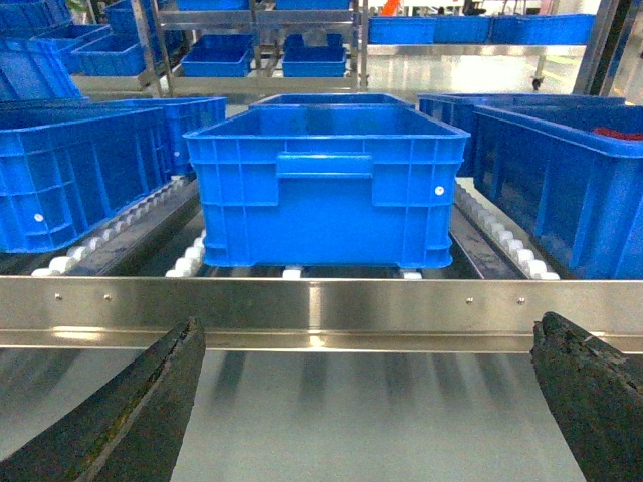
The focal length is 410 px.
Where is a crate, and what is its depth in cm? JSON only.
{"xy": [327, 181], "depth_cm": 46.1}
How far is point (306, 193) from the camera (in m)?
0.47
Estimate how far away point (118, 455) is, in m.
0.07
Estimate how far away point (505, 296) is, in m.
0.42
